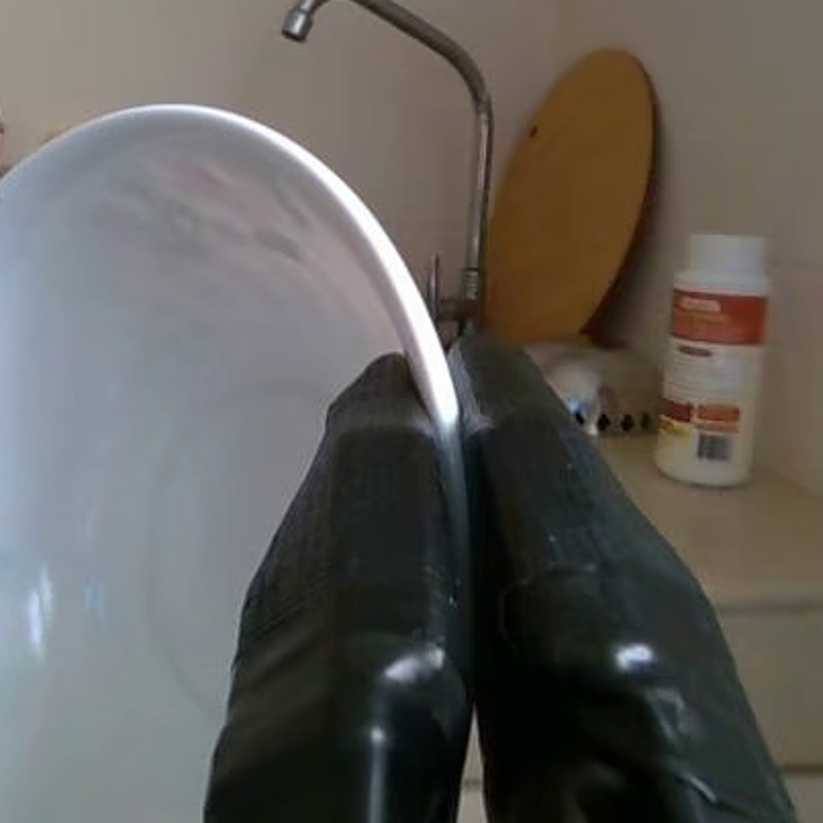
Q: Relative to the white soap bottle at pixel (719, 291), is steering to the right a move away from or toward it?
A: toward
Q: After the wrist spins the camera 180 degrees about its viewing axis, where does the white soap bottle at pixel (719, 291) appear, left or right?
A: left
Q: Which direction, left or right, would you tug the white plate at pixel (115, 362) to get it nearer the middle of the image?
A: right
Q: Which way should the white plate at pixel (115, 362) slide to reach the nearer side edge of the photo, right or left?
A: left
